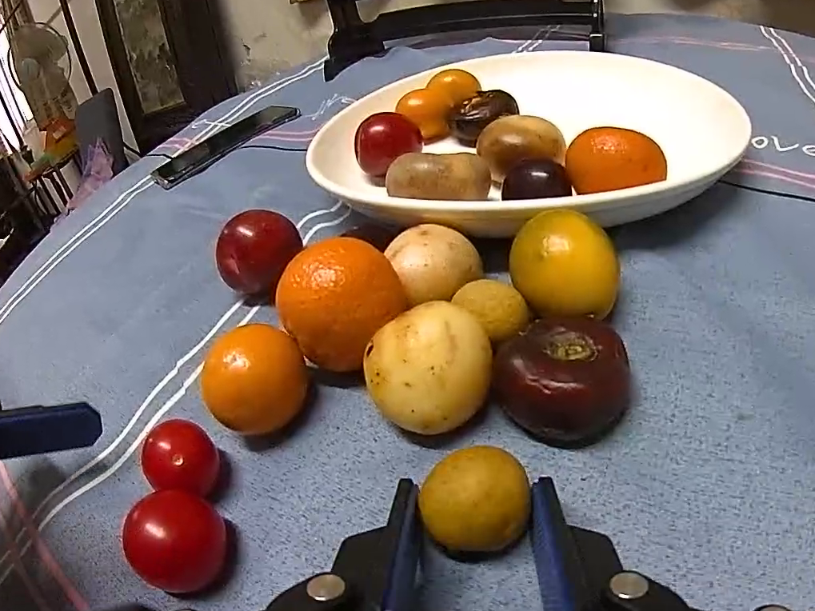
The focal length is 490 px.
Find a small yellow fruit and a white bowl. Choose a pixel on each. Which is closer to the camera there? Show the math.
Small yellow fruit: at (474, 497), depth ≈ 10.9 cm
White bowl: at (694, 112), depth ≈ 25.5 cm
Depths: 10.9 < 25.5
Closer: small yellow fruit
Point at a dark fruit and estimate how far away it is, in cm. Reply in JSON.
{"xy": [560, 377], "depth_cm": 13.3}
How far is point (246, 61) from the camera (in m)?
1.343
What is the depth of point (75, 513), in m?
0.138
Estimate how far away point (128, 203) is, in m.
0.374
